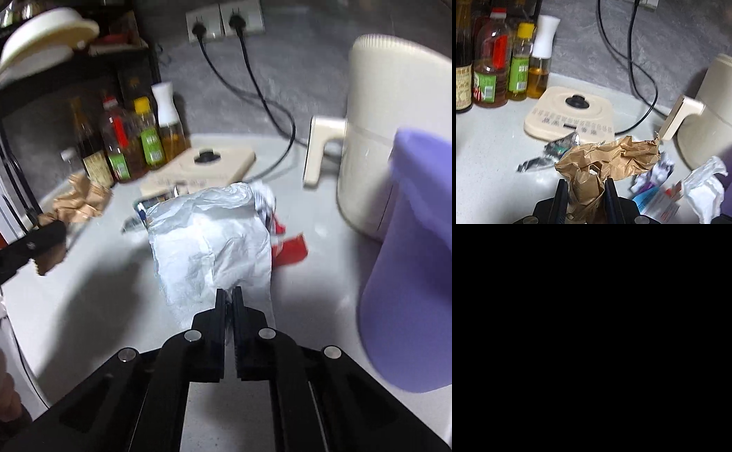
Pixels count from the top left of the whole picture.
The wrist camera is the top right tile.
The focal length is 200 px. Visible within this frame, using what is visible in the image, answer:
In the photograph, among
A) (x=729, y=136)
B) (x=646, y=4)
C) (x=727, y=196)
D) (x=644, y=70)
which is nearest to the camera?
(x=727, y=196)

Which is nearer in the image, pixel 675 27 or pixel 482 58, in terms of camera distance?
pixel 482 58

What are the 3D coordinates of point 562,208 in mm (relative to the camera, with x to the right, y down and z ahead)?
(-16, 49, 91)

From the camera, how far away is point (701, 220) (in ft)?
0.477

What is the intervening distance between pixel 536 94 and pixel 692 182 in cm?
41.7

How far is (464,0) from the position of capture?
255 millimetres

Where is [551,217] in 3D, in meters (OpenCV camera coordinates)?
(-0.018, 0.045, 0.075)

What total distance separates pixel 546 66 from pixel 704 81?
1.271 ft

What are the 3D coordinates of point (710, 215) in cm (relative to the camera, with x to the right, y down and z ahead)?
(11.9, 9.8, 15.0)

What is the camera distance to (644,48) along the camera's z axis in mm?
483

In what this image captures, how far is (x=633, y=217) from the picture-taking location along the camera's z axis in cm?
7.6

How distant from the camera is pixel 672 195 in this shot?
11.23 inches

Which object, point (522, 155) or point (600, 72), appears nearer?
point (522, 155)

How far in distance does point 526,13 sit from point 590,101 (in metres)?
0.279

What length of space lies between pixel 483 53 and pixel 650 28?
39.4 centimetres

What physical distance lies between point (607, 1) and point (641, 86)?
247 mm

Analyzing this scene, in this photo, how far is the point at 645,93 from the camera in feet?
1.747

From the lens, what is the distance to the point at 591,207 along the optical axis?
0.114 metres

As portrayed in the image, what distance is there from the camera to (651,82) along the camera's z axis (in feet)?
1.699

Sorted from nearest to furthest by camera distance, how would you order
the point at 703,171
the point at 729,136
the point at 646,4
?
the point at 703,171 → the point at 729,136 → the point at 646,4

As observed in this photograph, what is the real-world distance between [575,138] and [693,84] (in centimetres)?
38.3

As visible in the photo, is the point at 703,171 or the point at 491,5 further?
the point at 491,5

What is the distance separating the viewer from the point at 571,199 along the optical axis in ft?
0.389
